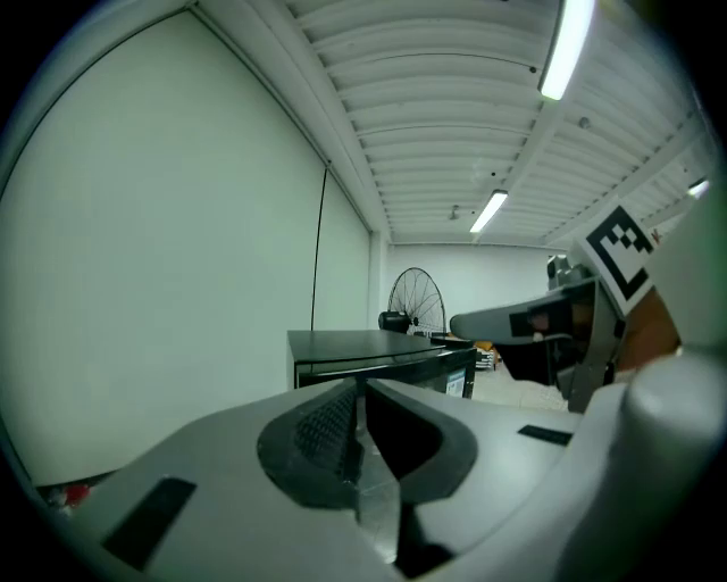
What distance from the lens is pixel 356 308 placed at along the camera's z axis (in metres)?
2.470

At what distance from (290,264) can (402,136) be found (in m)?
1.783

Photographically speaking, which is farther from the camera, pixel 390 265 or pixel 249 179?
pixel 390 265

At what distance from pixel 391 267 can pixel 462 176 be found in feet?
7.980

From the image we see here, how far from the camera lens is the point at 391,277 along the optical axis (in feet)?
13.068

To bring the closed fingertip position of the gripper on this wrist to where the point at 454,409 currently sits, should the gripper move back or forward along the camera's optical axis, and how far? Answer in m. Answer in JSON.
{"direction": "back", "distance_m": 0.048}

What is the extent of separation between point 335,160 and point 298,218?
0.927 m

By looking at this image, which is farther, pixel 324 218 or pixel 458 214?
pixel 458 214

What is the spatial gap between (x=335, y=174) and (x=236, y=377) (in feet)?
6.751

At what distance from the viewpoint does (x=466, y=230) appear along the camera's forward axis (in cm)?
330.9

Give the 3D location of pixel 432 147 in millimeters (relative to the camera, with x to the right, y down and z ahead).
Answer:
(789, -1654, 1522)

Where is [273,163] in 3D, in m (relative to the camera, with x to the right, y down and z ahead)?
(-0.577, -0.841, 0.881)

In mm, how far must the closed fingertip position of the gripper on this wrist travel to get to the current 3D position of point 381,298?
3037

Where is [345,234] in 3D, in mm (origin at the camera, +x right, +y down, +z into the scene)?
(-208, -727, 2072)

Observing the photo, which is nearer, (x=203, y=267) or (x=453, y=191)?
(x=203, y=267)

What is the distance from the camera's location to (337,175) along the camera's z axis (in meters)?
1.740

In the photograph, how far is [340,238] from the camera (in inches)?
75.39

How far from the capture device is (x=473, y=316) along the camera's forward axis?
126 mm

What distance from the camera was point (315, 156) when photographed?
1317 mm

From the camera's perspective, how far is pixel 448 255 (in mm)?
3704

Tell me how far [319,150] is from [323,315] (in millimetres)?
1589

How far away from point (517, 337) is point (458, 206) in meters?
3.278

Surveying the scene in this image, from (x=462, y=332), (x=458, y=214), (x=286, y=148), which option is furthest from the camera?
(x=458, y=214)

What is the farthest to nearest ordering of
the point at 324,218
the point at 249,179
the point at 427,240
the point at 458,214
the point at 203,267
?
the point at 427,240 > the point at 458,214 > the point at 324,218 > the point at 249,179 > the point at 203,267

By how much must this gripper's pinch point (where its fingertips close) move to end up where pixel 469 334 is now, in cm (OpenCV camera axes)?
(8.1, -1.8, 1.8)

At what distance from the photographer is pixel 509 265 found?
3.299 meters

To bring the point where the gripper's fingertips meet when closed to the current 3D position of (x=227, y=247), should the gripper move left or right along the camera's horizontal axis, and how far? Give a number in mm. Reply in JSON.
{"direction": "left", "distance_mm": 647}
